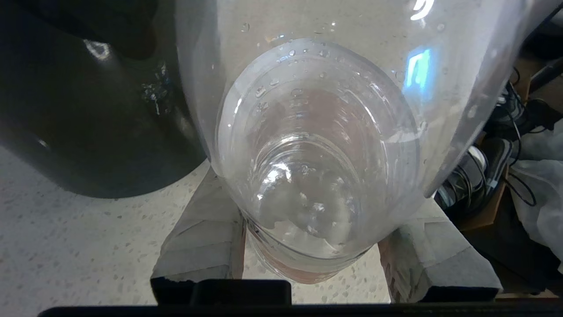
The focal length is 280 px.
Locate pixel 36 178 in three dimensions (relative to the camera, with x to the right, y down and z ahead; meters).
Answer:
(-0.130, 0.010, 0.148)

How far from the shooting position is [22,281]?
12.8 cm

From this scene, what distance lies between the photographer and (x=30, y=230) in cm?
13.7

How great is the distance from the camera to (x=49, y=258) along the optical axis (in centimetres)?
13.4

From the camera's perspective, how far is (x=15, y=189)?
14.4 cm

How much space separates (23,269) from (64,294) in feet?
0.08

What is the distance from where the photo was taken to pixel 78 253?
0.14 meters

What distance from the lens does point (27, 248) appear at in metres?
0.13

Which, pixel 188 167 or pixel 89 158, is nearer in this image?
pixel 89 158

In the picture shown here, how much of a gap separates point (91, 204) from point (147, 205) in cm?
2.8

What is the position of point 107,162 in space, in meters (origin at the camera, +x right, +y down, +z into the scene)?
(-0.076, 0.001, 0.122)

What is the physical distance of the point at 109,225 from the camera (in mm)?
144

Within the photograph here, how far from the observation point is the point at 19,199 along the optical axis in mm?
142

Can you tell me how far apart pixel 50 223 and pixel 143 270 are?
0.05 m

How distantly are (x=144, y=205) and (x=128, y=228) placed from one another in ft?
0.04
